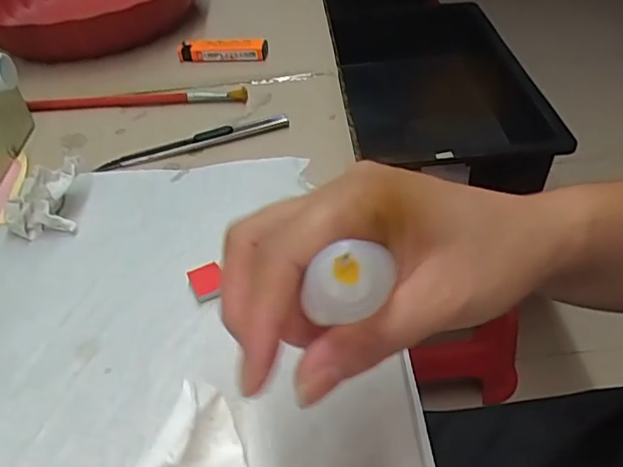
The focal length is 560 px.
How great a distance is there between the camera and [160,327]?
29.4 cm

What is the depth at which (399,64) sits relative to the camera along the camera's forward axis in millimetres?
1006

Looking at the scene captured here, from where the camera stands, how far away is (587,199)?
0.718 ft

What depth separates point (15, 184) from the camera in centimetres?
40.4

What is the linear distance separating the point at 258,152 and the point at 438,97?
29.76 inches

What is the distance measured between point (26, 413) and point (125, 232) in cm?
12.5

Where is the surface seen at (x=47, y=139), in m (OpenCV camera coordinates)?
(-0.204, -0.073, 0.437)

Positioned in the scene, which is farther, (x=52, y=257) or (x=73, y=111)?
(x=73, y=111)

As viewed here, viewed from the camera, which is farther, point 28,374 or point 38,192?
point 38,192

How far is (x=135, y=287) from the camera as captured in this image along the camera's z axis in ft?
1.044

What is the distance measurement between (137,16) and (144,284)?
0.313 meters

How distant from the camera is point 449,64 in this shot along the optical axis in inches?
40.65

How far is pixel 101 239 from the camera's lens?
1.141 ft

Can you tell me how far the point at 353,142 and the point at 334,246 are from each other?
0.836 feet

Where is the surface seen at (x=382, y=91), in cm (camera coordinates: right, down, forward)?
(13.2, -26.7, 105.9)

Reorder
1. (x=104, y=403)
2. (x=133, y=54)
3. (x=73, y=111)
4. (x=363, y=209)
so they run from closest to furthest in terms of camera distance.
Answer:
(x=363, y=209) → (x=104, y=403) → (x=73, y=111) → (x=133, y=54)

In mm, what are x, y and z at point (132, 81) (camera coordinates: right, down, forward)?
(-169, -144, 536)

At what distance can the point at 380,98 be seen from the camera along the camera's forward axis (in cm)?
106.5

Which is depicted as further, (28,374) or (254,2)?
(254,2)

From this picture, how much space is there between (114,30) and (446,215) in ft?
1.465

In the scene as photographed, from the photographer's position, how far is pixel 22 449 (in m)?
0.246

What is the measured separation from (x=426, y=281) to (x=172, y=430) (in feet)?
0.385

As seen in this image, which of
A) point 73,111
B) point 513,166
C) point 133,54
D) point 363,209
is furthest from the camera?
point 513,166
